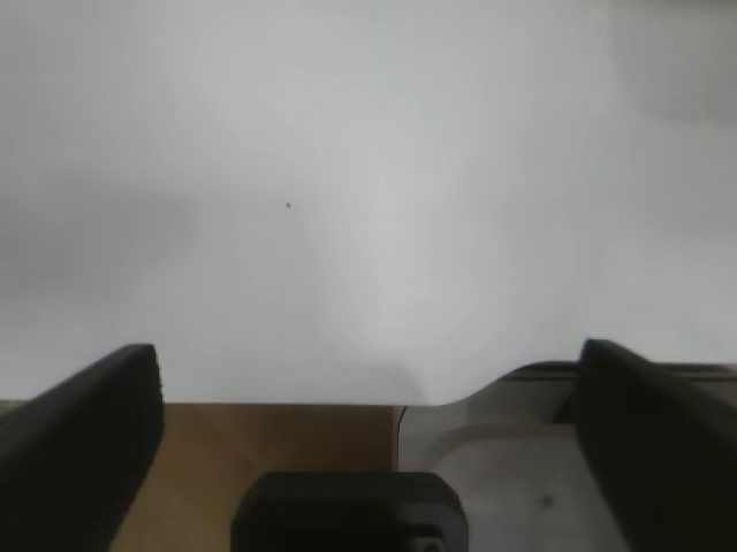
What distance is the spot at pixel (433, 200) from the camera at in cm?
29.7 cm
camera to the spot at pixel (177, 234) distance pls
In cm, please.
28.9 cm
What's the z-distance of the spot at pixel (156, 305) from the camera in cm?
29.1 cm
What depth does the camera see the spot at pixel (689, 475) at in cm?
8.6 cm
